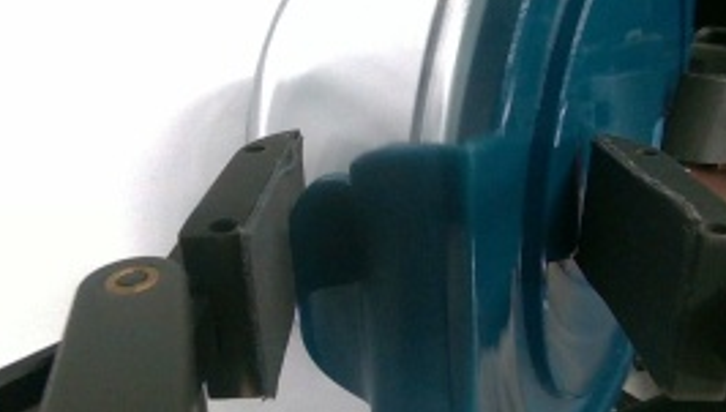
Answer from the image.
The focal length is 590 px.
(1) Distance of pixel [372, 165] relative to pixel [599, 364] in mm?
Solution: Roughly 101 mm.
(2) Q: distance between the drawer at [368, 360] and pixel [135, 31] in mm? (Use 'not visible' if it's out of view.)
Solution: not visible
